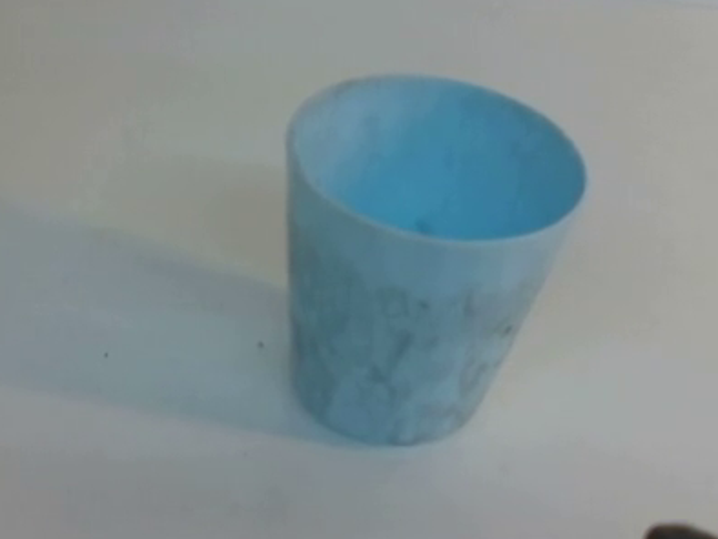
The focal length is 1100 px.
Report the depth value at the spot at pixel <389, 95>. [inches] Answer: That's 12.3 inches.
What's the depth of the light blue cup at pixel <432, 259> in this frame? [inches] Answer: 10.3 inches from the camera.
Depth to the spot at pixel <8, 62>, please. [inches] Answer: Around 17.9 inches.
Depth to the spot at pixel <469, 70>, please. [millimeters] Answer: Depth: 500 millimeters.
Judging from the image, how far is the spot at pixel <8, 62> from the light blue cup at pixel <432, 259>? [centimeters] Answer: My estimate is 26.5 centimeters.
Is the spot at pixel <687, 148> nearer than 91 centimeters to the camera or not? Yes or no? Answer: yes
